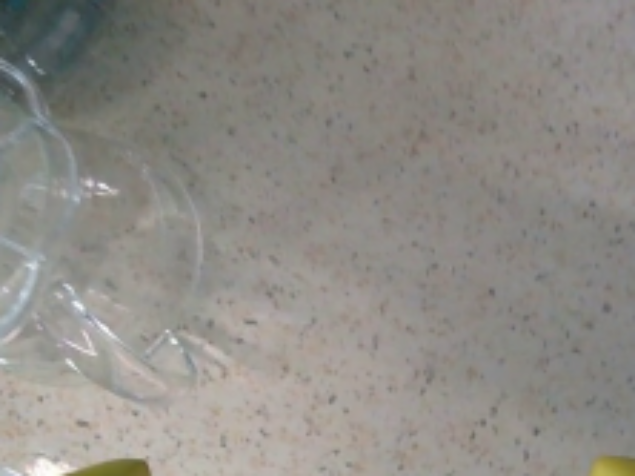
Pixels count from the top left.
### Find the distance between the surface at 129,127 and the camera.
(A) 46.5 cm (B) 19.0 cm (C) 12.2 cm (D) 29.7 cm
D

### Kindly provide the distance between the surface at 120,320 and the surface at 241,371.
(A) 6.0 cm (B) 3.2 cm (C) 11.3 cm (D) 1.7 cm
A

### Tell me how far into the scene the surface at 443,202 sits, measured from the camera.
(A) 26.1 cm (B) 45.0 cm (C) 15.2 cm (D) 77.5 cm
A

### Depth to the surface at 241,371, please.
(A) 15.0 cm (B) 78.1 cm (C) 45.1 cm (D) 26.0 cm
D

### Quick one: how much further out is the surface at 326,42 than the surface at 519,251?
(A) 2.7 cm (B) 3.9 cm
B

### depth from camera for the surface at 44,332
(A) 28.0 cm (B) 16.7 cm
A

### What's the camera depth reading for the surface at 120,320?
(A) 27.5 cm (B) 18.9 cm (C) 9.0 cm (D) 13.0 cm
A

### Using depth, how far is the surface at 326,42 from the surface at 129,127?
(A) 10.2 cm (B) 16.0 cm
A

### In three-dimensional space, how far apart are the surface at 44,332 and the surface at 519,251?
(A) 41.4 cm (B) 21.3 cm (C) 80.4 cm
B

